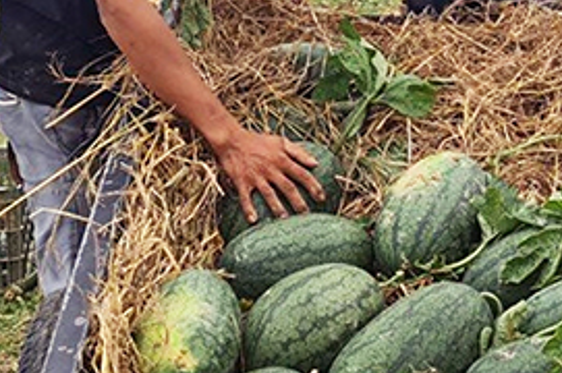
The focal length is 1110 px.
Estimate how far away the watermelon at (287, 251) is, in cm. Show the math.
Opposite edges: (223, 270), (369, 231)
Actual span ~ 33.2 cm
Apparent span = sqrt((369 - 223)**2 + (270 - 231)**2) = 151 px
Distance = focal length * actual span / apparent span = 1110 * 33.2 / 151 = 244.1 cm
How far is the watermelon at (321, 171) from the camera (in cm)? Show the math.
Opposite edges: (218, 204), (343, 171)
Actual span ~ 31.8 cm
Apparent span = sqrt((343 - 218)**2 + (204 - 171)**2) = 129 px
Distance = focal length * actual span / apparent span = 1110 * 31.8 / 129 = 273.6 cm
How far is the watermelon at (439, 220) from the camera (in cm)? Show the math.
Opposite edges: (433, 154), (433, 267)
Actual span ~ 25.2 cm
Apparent span = 267 - 154 = 113 px
Distance = focal length * actual span / apparent span = 1110 * 25.2 / 113 = 247.5 cm
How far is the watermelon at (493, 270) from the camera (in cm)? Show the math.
Opposite edges: (507, 234), (507, 307)
Actual span ~ 15.2 cm
Apparent span = 307 - 234 = 73 px
Distance = focal length * actual span / apparent span = 1110 * 15.2 / 73 = 231.1 cm
